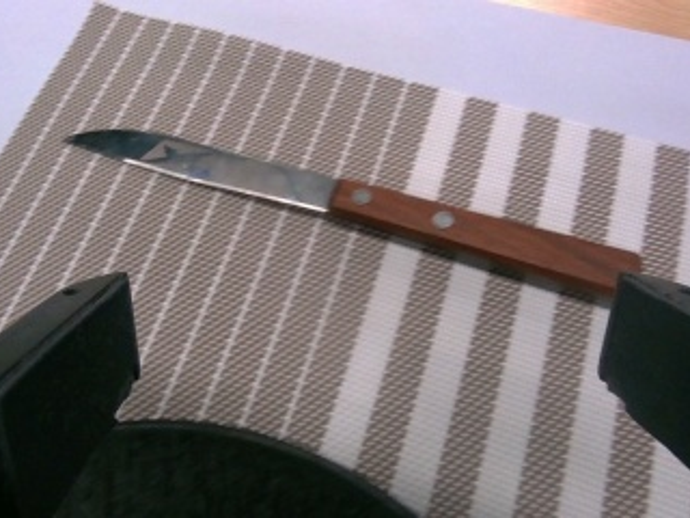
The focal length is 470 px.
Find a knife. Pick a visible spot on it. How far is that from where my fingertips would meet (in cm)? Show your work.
Where the fingertips would meet: at (359, 286), depth ≈ 11.2 cm
Knife: at (581, 264), depth ≈ 14.2 cm
Ahead = object depth - fingertip depth = 14.2 - 11.2 = 3.0 cm
Right of the fingertips ≈ 7.0 cm
Down from the fingertips ≈ -0.5 cm
Distance = sqrt(ahead^2 + right^2 + down^2) = sqrt(3.0^2 + 7.0^2 + (-0.5)^2) = 7.6 cm
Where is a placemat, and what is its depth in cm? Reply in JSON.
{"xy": [348, 342], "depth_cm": 14.7}
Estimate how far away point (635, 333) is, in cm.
8.3
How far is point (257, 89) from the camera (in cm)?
18.1
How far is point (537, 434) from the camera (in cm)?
13.5
